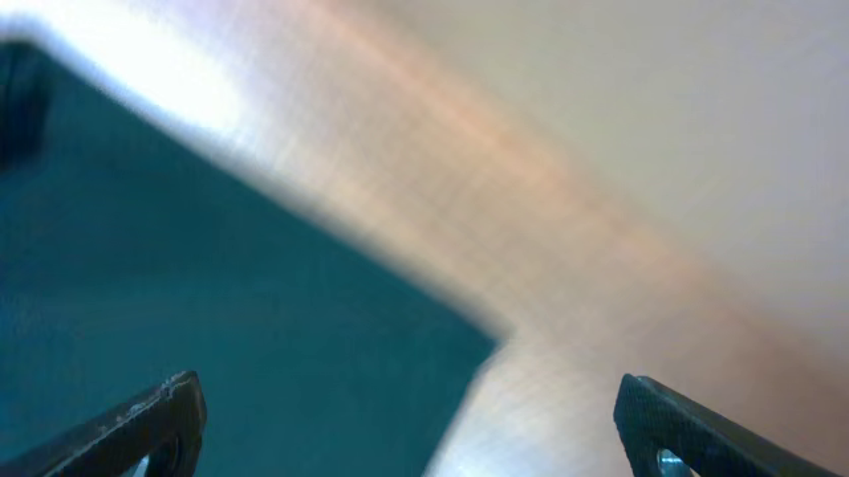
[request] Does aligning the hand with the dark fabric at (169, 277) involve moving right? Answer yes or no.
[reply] no
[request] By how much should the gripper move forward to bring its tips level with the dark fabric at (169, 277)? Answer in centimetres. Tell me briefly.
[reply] Estimated 14 cm.
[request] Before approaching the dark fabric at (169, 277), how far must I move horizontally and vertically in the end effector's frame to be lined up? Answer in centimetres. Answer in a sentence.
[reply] Shift 15 cm to the left and 5 cm down.
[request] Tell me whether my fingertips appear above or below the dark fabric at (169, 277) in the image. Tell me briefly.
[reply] In the image, the fingertips are below the dark fabric at (169, 277).
